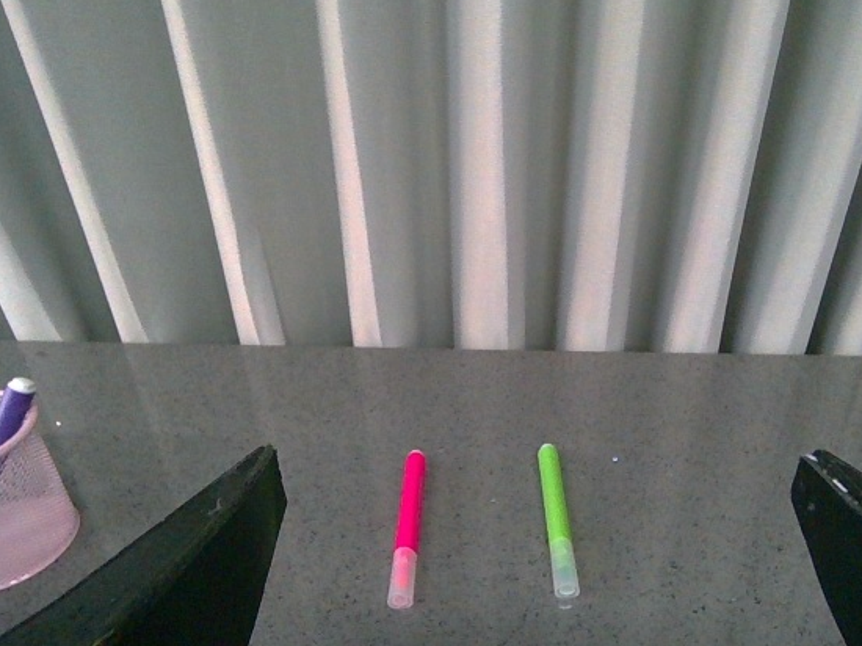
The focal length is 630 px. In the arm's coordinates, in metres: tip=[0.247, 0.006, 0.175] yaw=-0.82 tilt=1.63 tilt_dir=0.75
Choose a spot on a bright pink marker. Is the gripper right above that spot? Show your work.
Bright pink marker: pixel (409, 508)
Where the gripper would land: below the picture
Error right in the picture ≈ -0.063 m
Error up in the picture ≈ 0.260 m
Picture right, in the arm's axes = (cos(yaw), sin(yaw)) = (cos(-0.82), sin(-0.82)) = (0.682, -0.731)
Picture up, in the arm's axes = (-sin(yaw), cos(yaw)) = (0.731, 0.682)
Move = error right × picture right + error up × picture up = -0.063 × (0.682, -0.731) + 0.260 × (0.731, 0.682) = (0.147, 0.223) m
New position = tip + move = (0.247, 0.006) + (0.147, 0.223) = (0.394, 0.229) m
Distance to move = √(0.147² + 0.223²) = 0.267 m
Lined up (within 0.02 m)? 0.267 ≥ 0.02, so no
